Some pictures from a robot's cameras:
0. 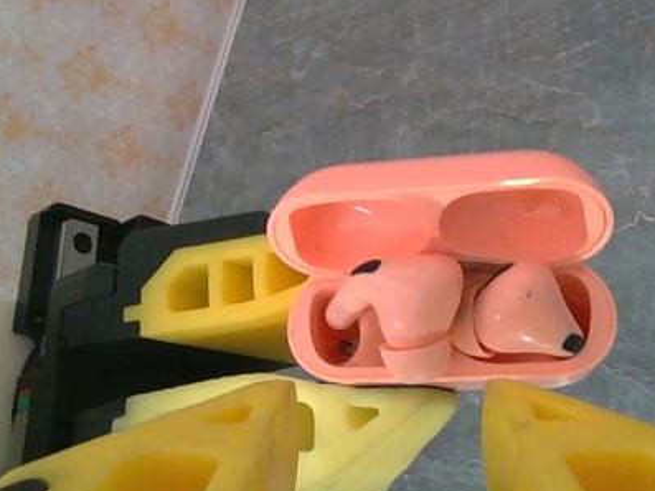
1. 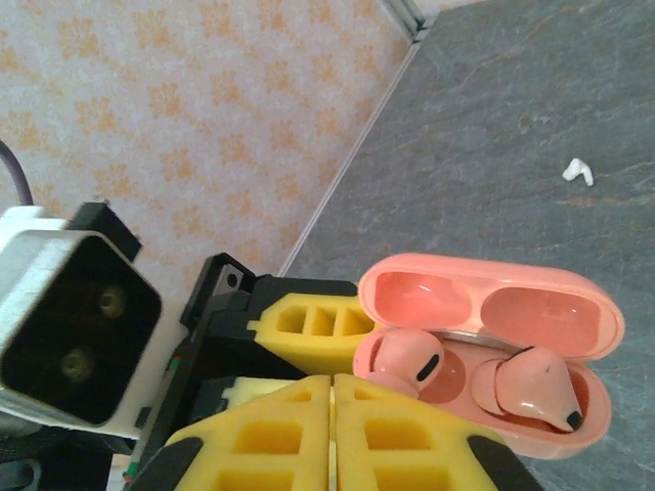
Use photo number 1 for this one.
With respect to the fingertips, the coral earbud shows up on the right side of the frame.
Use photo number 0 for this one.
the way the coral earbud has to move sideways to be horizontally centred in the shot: left.
